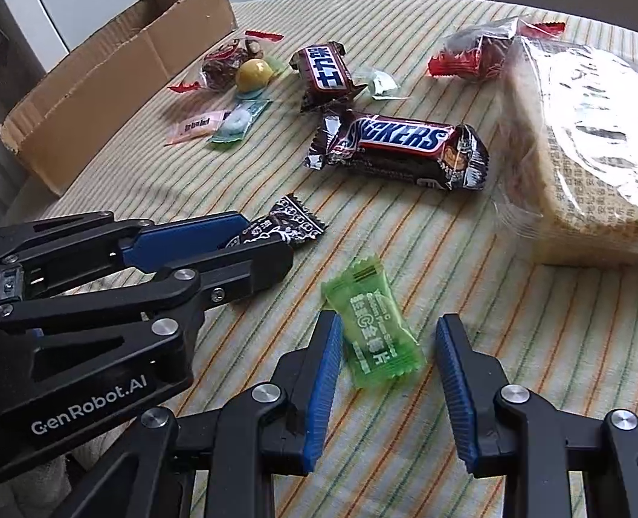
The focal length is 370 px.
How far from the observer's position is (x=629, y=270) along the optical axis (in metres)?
0.10

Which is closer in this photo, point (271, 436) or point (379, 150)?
point (271, 436)

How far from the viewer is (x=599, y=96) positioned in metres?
0.10

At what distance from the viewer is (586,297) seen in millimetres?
105

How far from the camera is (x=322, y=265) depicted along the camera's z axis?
14.5 centimetres

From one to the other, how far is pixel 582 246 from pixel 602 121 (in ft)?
0.16

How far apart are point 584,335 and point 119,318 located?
142mm

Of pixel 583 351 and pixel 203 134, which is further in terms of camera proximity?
pixel 203 134

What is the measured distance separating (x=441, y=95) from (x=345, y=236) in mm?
102

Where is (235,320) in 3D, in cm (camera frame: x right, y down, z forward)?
(-3.3, 2.4, 14.4)

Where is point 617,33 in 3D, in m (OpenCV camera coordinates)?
(0.216, -0.168, 0.171)

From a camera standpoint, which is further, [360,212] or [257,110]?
[257,110]

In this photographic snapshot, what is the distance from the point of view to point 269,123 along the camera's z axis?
0.21 metres

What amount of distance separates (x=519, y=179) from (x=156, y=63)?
298mm

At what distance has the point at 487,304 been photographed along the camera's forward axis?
11.8 centimetres

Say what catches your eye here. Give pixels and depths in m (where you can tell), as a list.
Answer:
- black packet [288, 228]
- cardboard box [110, 71]: 0.236 m
- green candy packet [376, 331]: 0.122 m

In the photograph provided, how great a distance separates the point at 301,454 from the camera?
6.6 centimetres

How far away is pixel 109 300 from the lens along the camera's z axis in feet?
0.30
